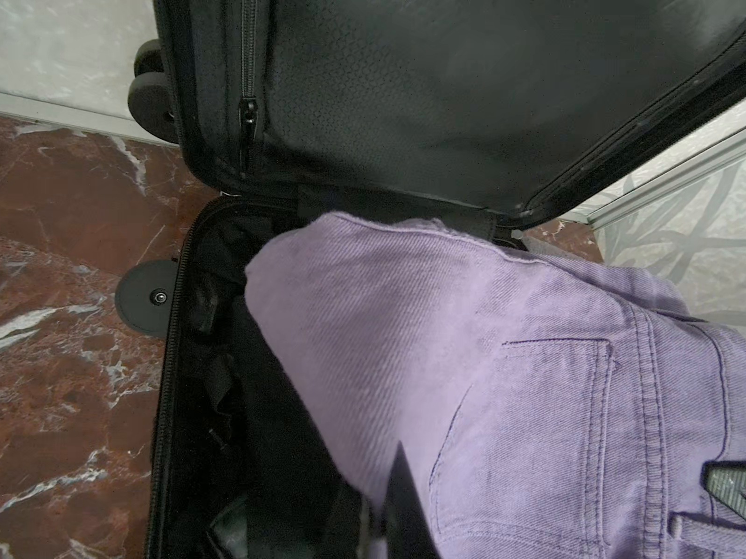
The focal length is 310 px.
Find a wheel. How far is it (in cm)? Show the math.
Location: (149, 99)
Edges: (145, 73), (155, 135)
Size in pixels = sqrt((155 - 145)**2 + (135 - 73)**2) = 63 px
Real size ~ 4.5 cm
Distance from the camera = focal length * real size / size in pixels = 310 * 4.5 / 63 = 22.1 cm
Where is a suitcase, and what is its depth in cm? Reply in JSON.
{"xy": [466, 113], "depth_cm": 23.3}
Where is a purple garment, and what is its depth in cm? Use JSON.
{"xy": [559, 398], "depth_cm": 19.6}
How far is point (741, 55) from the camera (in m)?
0.218
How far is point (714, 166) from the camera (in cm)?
56.5
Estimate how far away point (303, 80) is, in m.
0.197
